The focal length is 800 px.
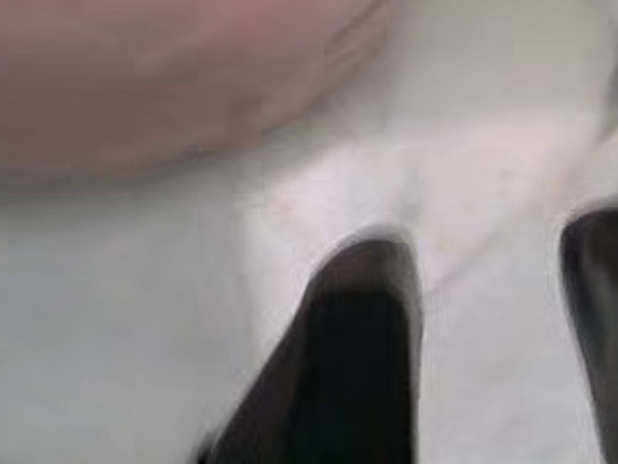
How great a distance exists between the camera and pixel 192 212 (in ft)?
2.118

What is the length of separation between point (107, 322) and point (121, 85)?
22.8cm

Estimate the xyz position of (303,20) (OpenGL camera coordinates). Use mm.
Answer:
(-3, 123, -469)

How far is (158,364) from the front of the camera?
0.633 m

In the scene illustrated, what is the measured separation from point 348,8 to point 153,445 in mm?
360

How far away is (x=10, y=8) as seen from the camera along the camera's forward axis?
0.404 metres

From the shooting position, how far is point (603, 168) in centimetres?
62.7

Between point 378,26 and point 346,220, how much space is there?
0.511 ft

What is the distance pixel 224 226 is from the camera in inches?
25.29

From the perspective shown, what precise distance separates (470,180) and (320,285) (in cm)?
56.9

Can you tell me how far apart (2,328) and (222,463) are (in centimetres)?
62.7

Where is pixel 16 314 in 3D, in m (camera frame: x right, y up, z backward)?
(-0.226, -0.065, -0.647)

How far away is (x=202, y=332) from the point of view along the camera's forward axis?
633mm

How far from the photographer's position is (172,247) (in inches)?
25.35

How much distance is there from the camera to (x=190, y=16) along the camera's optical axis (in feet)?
1.403

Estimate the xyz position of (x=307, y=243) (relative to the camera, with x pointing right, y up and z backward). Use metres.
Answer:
(-0.001, -0.009, -0.636)

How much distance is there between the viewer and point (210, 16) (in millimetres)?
432
